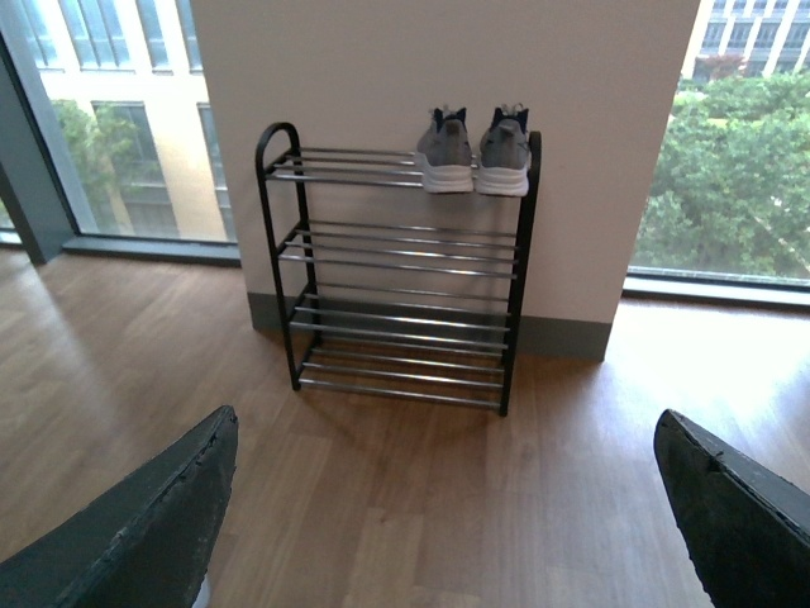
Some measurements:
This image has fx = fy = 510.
1. Relative to the sneaker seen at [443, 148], is the rack seen at [386, 335] up or down in the image?
(A) down (B) up
A
2. Would the sneaker turn out narrow enough for fingers spreading to 5.4 cm?
(A) Yes (B) No
B
3. If the gripper picked up the rack seen at [386, 335], would it bring it closer to the camera or farther from the camera to place it at the sneaker?
(A) closer (B) farther
A
